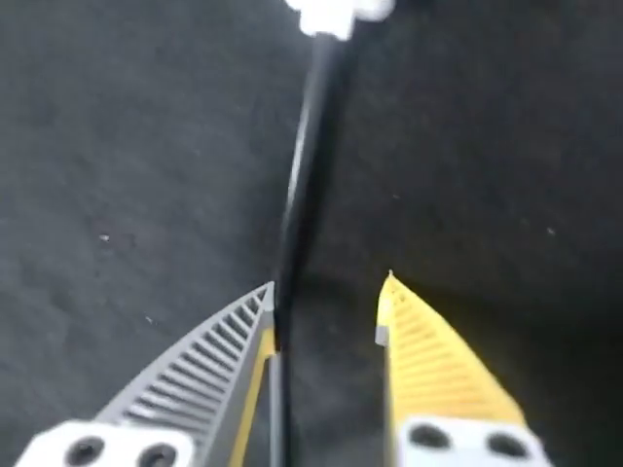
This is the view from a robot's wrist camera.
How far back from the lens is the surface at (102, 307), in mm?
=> 141 mm.
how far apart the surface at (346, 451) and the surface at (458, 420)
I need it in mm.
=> 70 mm.
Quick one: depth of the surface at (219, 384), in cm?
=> 8.9 cm.
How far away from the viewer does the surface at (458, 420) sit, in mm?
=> 75 mm.
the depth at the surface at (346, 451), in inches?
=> 5.3 in.
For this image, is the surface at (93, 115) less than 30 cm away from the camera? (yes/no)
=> Yes.
